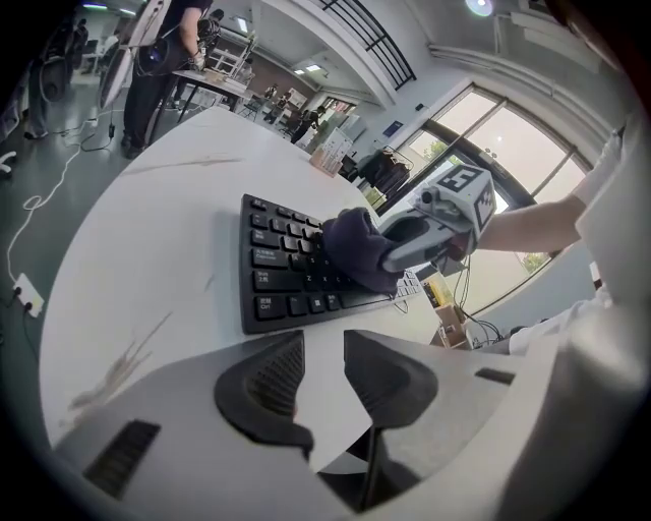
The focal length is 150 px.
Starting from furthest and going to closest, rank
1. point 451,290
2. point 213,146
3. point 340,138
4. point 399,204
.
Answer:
point 399,204 > point 451,290 > point 340,138 > point 213,146

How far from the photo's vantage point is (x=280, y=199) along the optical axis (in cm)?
21.0

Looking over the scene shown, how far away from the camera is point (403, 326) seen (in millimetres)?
228

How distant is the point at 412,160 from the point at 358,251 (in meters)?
3.768

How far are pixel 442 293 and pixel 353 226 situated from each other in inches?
109.66

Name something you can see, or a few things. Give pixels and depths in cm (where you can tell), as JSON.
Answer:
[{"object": "cloth", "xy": [356, 249], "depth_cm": 15.4}, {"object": "keyboard", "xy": [280, 276], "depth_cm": 10.5}, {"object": "white marble-patterned table", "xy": [133, 235]}]

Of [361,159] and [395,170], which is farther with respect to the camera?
[361,159]

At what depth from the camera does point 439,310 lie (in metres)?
1.578

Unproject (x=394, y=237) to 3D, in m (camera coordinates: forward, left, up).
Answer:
(0.217, -0.107, 0.027)

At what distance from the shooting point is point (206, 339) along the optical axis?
0.228 feet

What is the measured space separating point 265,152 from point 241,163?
11.6cm

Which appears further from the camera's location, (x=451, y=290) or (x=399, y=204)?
(x=399, y=204)

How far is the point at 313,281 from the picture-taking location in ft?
0.404

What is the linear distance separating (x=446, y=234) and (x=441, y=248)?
20mm

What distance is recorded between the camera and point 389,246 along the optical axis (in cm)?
17.6

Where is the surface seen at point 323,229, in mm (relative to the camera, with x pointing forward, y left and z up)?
(163, -1, 28)

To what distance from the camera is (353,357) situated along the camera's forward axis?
99 mm

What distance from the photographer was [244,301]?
82 mm
